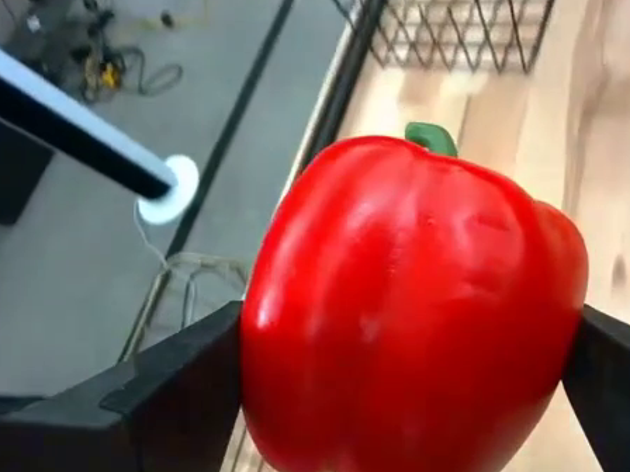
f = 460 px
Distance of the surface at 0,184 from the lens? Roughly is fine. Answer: 220 centimeters
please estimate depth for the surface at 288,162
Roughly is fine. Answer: 169 centimeters
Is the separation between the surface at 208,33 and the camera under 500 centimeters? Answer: yes
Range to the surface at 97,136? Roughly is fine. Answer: 156 centimeters
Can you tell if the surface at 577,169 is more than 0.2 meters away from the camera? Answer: yes
